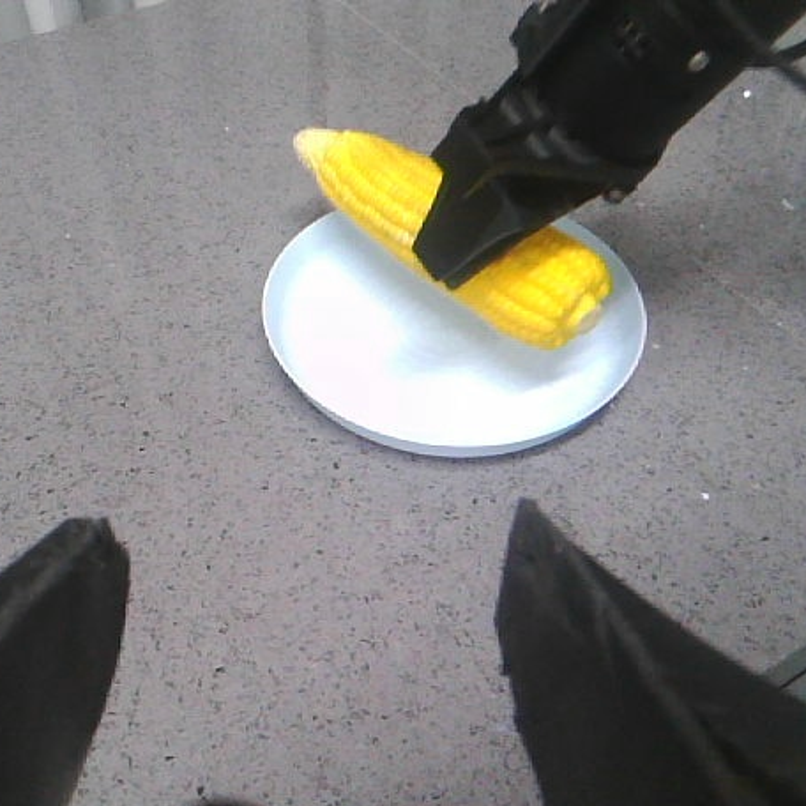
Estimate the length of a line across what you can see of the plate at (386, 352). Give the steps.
Actual span ≈ 17.6 cm
Edges: (266, 330), (644, 342)
Span in the image = sqrt((644 - 266)^2 + (342 - 330)^2) = 378 px
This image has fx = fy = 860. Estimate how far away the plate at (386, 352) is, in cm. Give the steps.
Depth = focal length * actual span / span in the image = 860 * 17.6 / 378 = 40.0 cm
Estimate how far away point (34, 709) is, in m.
0.090
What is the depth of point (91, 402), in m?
0.410
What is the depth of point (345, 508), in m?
0.365
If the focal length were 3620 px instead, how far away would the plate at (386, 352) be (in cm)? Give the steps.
Depth = focal length * actual span / span in the image = 3620 * 17.6 / 378 = 168.6 cm
